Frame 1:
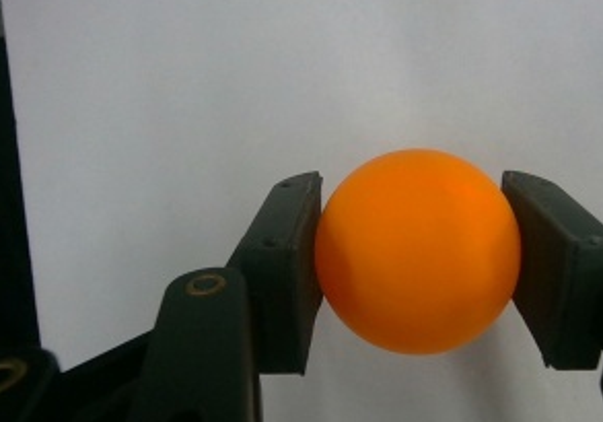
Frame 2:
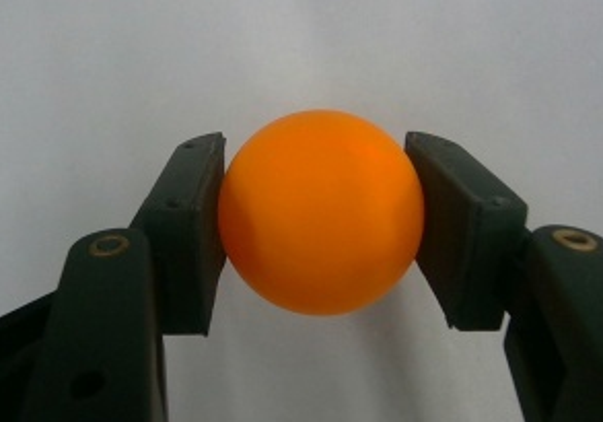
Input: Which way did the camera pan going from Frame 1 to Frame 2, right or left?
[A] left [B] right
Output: [B]
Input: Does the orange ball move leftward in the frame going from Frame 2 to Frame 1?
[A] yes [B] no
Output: [B]
